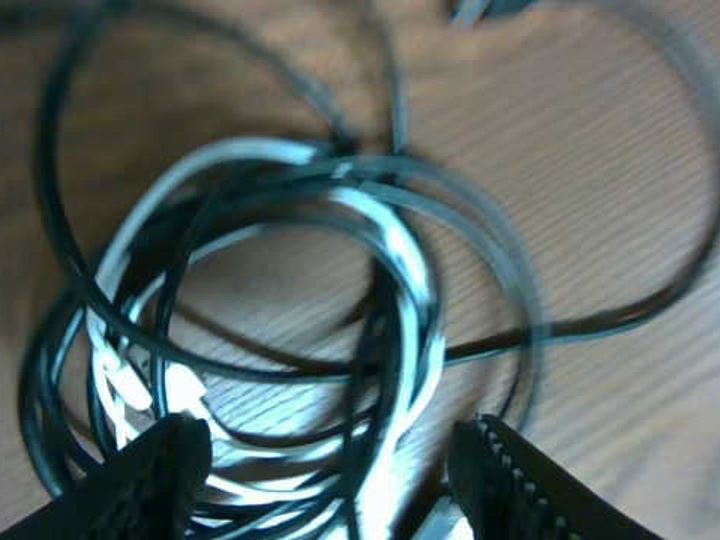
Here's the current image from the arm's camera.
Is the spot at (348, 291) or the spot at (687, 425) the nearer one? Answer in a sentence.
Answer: The spot at (348, 291) is closer to the camera.
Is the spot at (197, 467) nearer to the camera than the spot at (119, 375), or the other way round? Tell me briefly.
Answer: the spot at (197, 467)
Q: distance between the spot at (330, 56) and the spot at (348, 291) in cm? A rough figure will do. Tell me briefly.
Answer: 8 cm
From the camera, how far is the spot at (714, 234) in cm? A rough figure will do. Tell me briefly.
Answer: Estimated at 23 cm.
